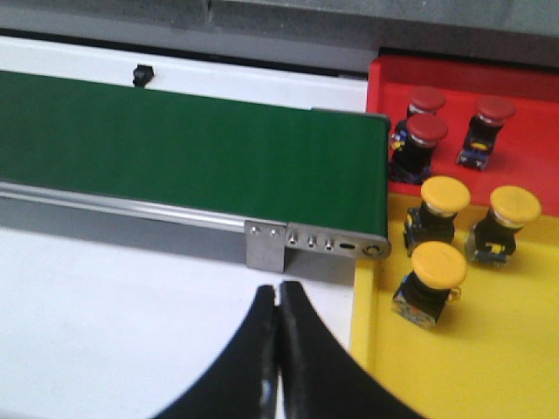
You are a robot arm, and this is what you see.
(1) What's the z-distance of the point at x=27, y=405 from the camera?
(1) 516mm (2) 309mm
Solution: (2) 309mm
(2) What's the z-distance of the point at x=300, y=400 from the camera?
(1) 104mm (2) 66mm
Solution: (2) 66mm
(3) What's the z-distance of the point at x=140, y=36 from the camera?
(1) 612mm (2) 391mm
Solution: (1) 612mm
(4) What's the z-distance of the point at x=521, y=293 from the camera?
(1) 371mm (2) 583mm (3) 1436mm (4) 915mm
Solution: (1) 371mm
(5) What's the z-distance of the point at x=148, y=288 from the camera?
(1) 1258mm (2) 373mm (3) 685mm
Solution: (2) 373mm
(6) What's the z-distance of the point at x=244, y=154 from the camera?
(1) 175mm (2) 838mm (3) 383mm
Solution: (3) 383mm
